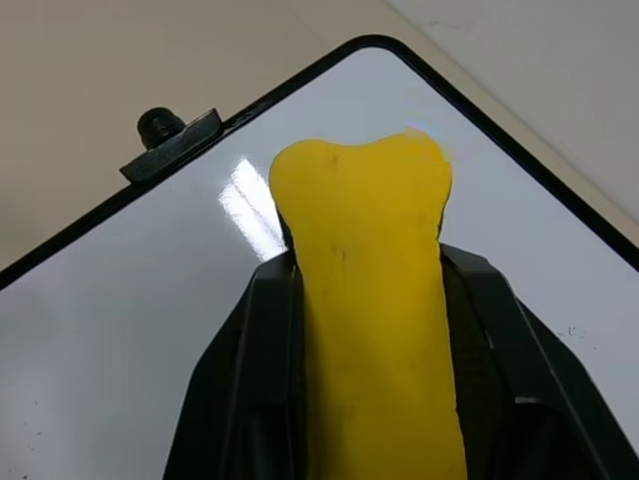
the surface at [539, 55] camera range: 15.8 cm.
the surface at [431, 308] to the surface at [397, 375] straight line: 1.2 cm.
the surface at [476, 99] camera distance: 15.5 cm.
